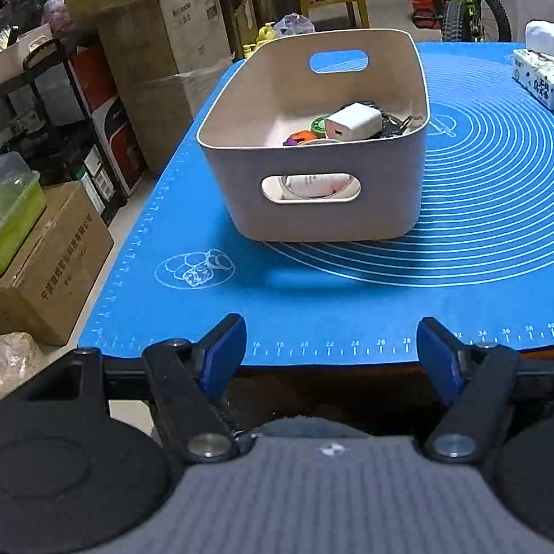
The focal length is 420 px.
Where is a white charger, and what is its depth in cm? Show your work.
Position in the image: (356, 122)
Edge pixels: (324, 124), (382, 119)
Apparent span = sqrt((382 - 324)^2 + (124 - 119)^2) = 58 px
Real span ≈ 6.7 cm
Depth = focal length * real span / apparent span = 420 * 6.7 / 58 = 48.5 cm
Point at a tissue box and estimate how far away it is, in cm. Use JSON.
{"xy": [539, 74], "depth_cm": 53.2}
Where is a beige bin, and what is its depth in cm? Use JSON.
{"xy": [275, 94], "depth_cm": 55.5}
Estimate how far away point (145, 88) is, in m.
1.119
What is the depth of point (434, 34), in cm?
214.9
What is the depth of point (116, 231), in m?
1.170
